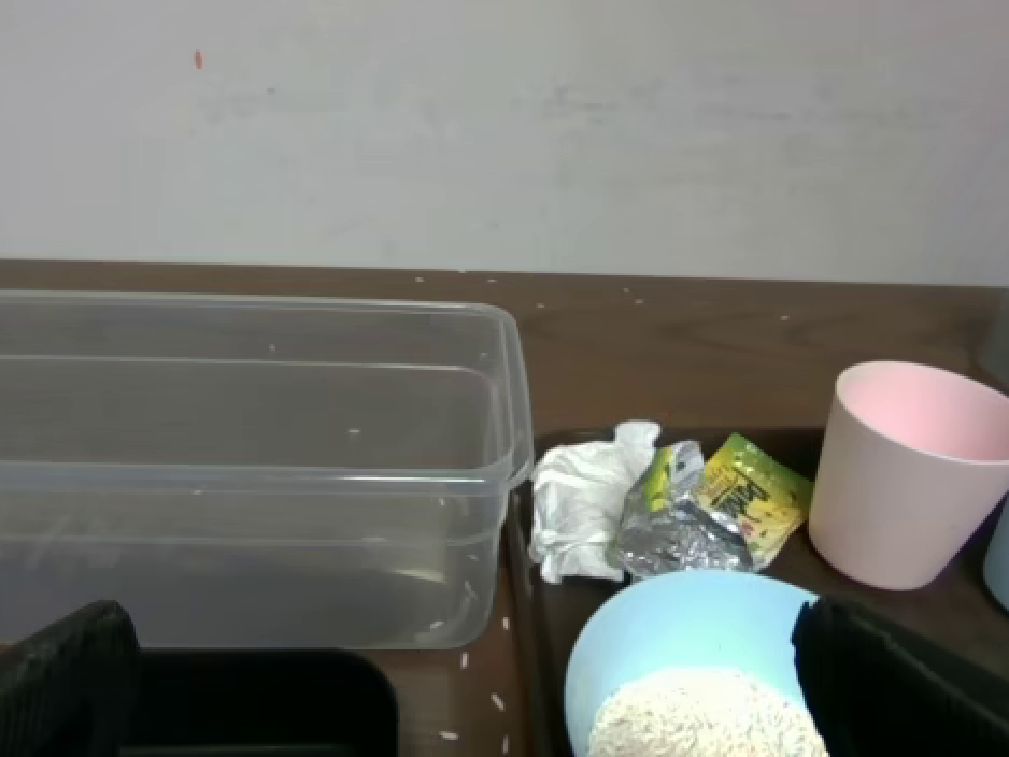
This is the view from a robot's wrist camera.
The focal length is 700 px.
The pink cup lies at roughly 288 mm from the camera.
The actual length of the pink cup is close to 98 mm.
